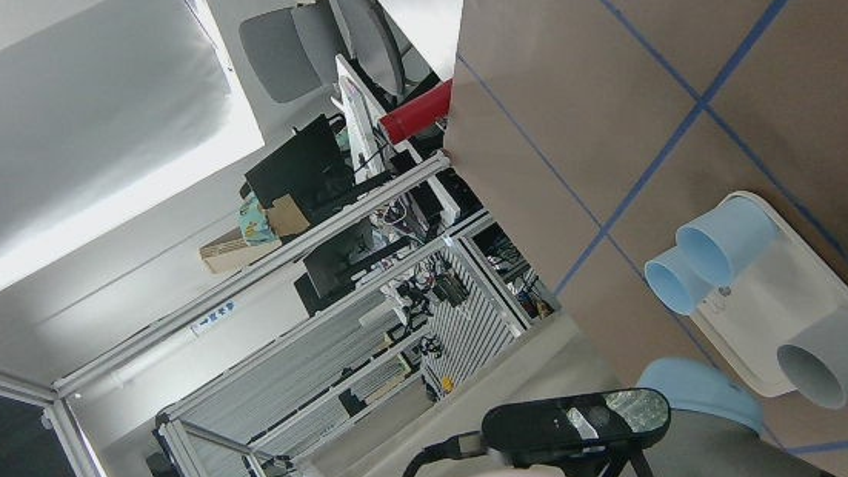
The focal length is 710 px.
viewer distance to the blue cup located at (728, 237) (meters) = 0.728
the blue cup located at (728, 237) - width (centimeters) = 6.7
